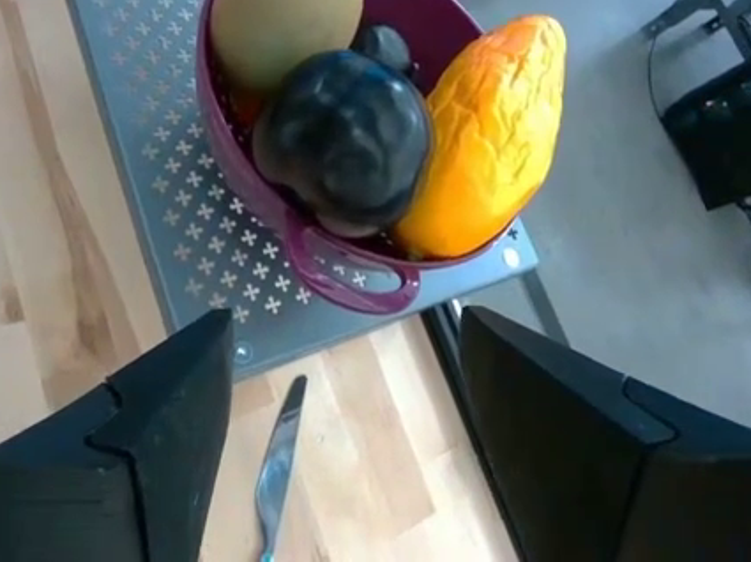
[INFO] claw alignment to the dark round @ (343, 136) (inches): left 0.0, then up 1.0
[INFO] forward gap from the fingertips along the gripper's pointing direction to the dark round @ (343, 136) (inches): 2.7
